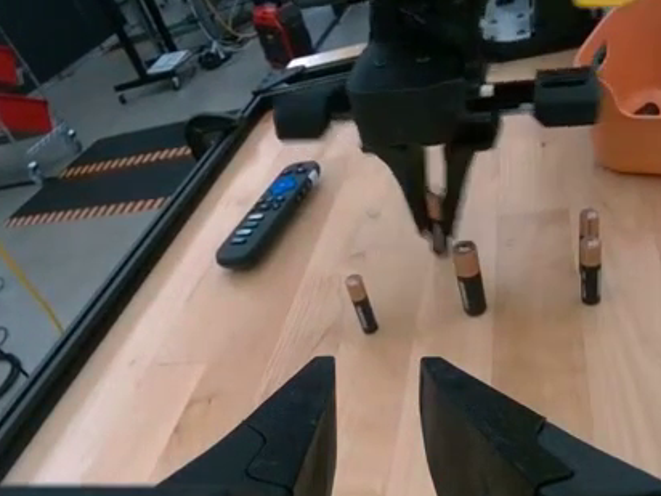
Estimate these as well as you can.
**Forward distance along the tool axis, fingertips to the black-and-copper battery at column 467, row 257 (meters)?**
0.176 meters

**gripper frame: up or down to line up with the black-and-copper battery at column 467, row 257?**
Down

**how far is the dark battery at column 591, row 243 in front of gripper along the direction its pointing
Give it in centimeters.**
16.5 centimeters

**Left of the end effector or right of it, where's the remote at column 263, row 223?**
Left

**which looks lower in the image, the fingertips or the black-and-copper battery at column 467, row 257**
The fingertips

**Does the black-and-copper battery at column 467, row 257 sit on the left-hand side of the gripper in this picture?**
No

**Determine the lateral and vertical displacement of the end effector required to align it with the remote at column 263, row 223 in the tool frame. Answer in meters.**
Left by 0.075 meters and down by 0.041 meters

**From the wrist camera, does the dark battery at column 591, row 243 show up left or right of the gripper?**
Right

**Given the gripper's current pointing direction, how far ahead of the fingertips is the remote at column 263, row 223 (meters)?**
0.323 meters

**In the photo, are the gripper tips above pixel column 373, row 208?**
No

